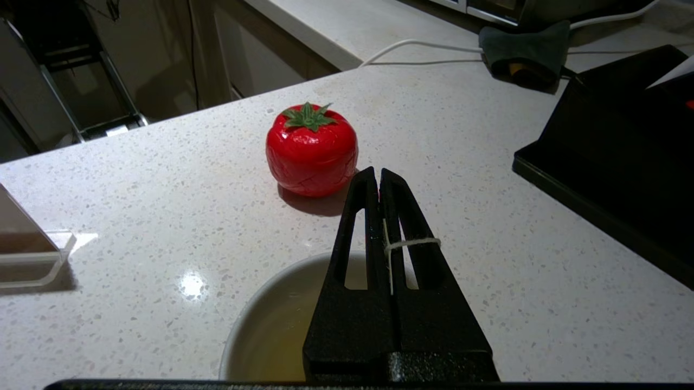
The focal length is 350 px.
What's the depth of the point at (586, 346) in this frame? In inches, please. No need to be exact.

9 inches.

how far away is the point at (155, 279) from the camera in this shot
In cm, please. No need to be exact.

25 centimeters.

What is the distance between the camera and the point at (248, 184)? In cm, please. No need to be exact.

32 centimeters.

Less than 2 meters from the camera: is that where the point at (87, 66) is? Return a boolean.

True

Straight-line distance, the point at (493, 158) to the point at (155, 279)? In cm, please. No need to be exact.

32 centimeters.

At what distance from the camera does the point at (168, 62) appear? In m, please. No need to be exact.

1.44 meters.

